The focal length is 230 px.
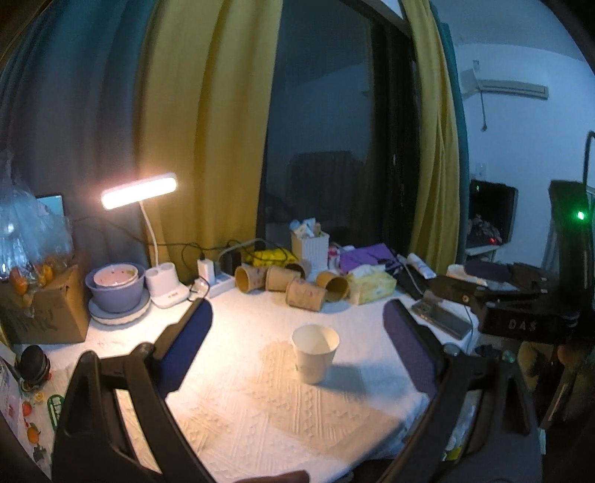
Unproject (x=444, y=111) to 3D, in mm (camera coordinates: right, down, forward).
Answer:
(872, -757, 963)

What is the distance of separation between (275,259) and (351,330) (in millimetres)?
320

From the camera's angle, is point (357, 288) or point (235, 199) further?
point (235, 199)

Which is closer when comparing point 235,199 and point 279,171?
point 235,199

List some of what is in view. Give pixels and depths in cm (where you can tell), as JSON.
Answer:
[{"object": "white paper cup", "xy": [315, 353]}, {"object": "white textured tablecloth", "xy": [238, 409], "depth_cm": 25.5}]

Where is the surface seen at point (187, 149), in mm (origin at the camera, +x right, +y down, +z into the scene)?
(-277, -233, 504)

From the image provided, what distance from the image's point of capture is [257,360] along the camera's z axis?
36.1 centimetres

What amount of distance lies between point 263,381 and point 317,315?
0.22 m

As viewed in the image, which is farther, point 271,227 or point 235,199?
point 271,227

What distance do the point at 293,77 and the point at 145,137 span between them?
2.373 ft

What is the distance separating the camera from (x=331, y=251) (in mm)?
766

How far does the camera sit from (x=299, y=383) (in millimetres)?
317

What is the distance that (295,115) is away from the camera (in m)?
0.85

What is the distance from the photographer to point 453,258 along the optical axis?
1.07 m

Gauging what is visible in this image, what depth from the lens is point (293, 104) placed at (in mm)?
836

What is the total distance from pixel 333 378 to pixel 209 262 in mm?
424

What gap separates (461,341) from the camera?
1.195 ft

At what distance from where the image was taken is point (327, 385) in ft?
1.02
